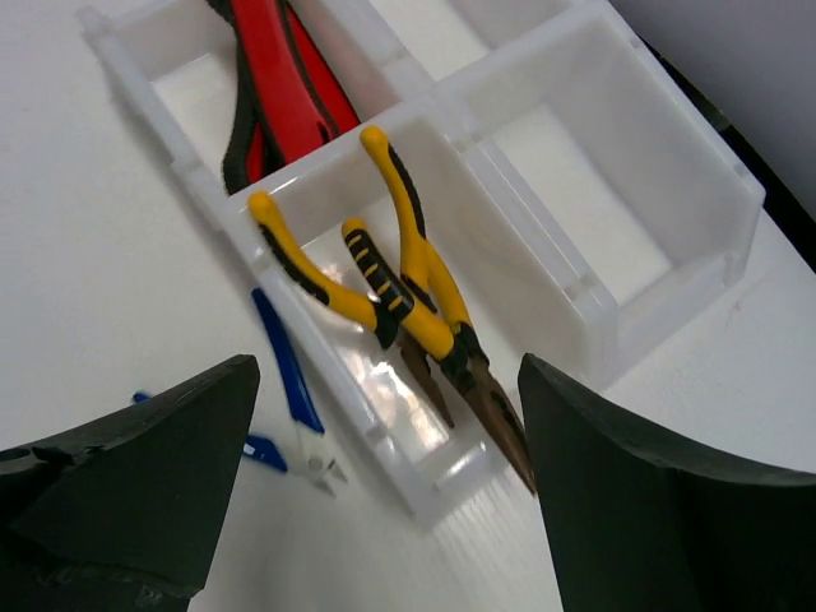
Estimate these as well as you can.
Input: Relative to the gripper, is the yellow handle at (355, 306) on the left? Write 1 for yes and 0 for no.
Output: 1
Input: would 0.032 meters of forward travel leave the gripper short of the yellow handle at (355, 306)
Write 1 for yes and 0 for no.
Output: 1
